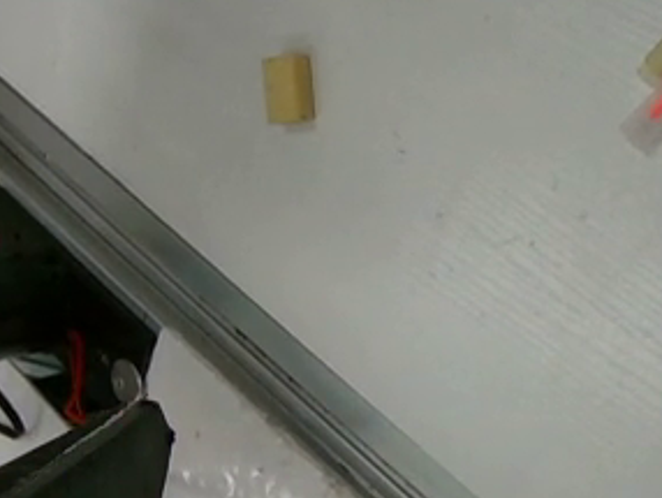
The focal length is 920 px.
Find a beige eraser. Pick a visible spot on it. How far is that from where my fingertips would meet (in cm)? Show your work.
Where the fingertips would meet: at (429, 422), depth ~ 14.9 cm
Beige eraser: at (285, 72), depth ~ 44.1 cm
Ahead = object depth - fingertip depth = 44.1 - 14.9 = 29.2 cm
Right of the fingertips ~ -6.9 cm
Down from the fingertips ~ -12.8 cm
Total distance = sqrt(ahead**2 + right**2 + down**2) = sqrt(29.2**2 + (-6.9)**2 + (-12.8)**2) = 32.6 cm
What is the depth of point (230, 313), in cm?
52.5
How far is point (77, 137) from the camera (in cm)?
57.2
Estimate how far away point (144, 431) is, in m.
0.141
